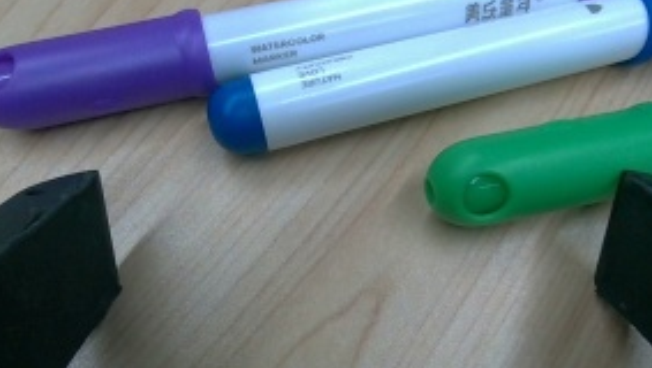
further back: point <355, 284> or point <26, 346>: point <355, 284>
nearer of point <540, 90> and point <399, 302>: point <399, 302>
point <505, 81> camera range: 10.3 centimetres
point <489, 54> distance from viewpoint: 10.1 centimetres
point <459, 54> observed depth: 10.1 centimetres
